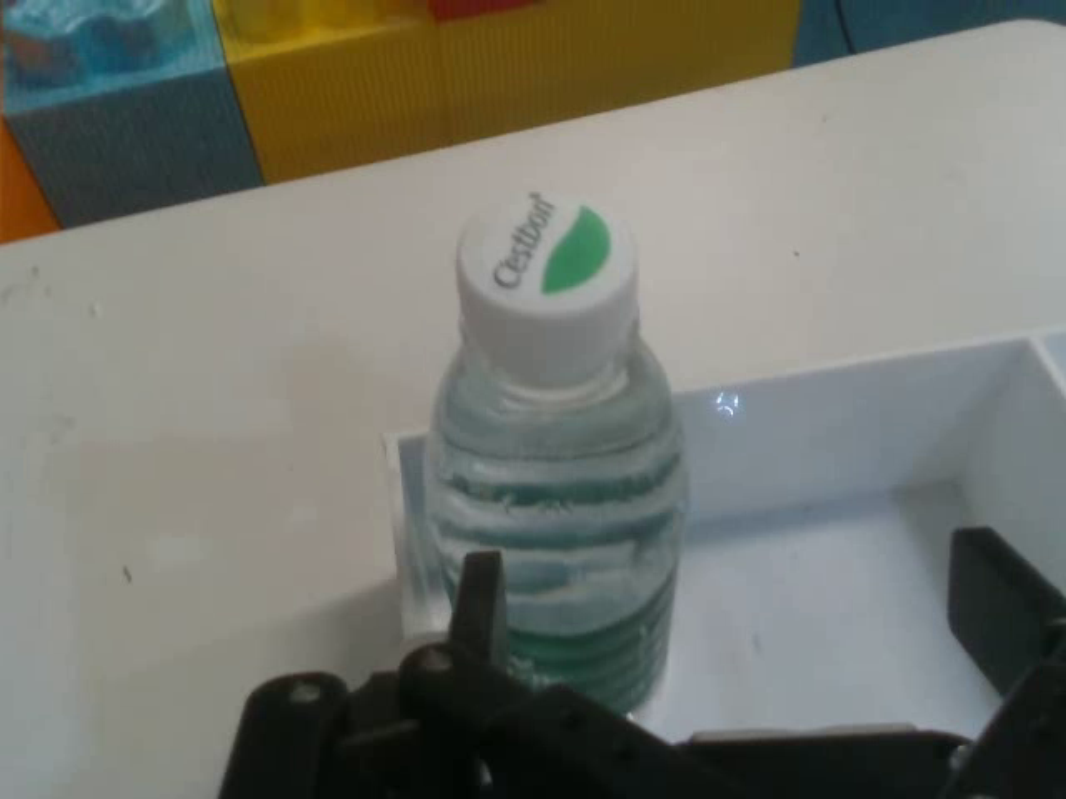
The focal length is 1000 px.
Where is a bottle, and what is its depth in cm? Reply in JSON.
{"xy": [557, 461], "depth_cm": 19.7}
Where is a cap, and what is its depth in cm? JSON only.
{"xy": [545, 270], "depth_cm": 17.0}
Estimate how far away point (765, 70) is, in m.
0.842
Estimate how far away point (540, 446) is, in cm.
19.5
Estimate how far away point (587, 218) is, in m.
0.177
